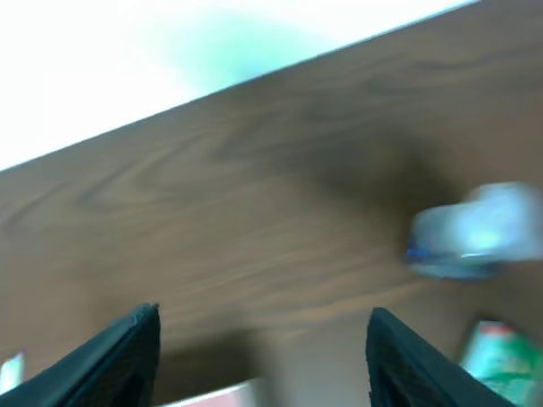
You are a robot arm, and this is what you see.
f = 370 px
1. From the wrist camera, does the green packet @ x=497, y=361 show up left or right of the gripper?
right
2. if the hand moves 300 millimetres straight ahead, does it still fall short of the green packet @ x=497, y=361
no
